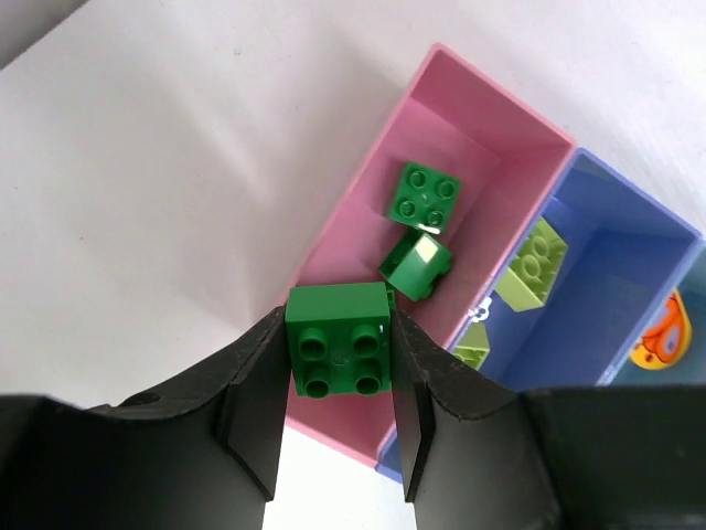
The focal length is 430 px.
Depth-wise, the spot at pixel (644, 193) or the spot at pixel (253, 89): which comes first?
The spot at pixel (644, 193)
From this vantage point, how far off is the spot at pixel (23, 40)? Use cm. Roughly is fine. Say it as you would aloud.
Twenty-two centimetres
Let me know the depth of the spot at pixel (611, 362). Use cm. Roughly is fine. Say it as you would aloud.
Twenty centimetres
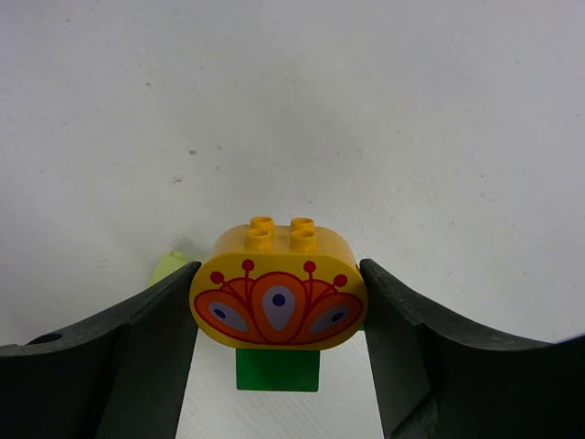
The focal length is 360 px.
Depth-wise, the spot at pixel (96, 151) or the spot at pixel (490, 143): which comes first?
The spot at pixel (96, 151)
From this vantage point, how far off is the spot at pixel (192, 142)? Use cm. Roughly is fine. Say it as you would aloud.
Thirty centimetres
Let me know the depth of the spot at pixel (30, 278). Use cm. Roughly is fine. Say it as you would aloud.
Twenty-six centimetres
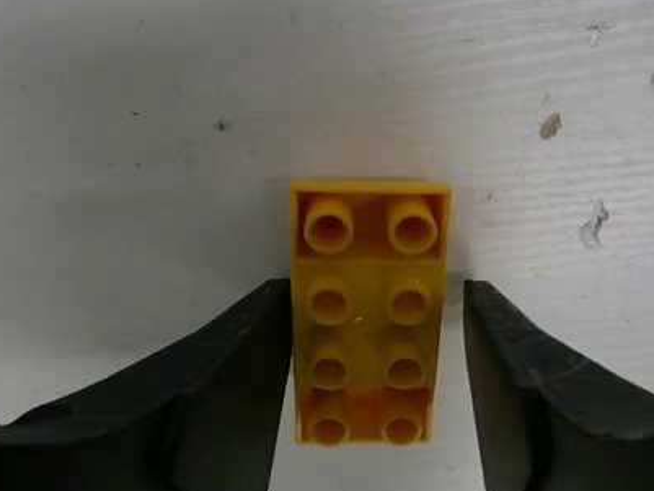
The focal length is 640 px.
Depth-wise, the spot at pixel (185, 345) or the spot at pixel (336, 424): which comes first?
The spot at pixel (185, 345)
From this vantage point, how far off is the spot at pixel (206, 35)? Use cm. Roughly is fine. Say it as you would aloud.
Thirteen centimetres
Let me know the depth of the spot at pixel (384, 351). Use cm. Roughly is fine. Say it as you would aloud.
Fourteen centimetres
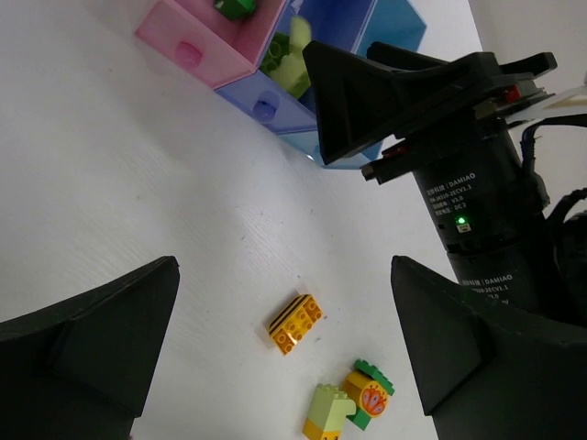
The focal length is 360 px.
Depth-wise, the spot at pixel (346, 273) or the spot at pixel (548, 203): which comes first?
The spot at pixel (548, 203)
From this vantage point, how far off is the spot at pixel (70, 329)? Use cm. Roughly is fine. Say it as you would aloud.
Eight centimetres
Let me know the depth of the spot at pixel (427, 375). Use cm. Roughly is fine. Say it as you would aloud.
Eleven centimetres
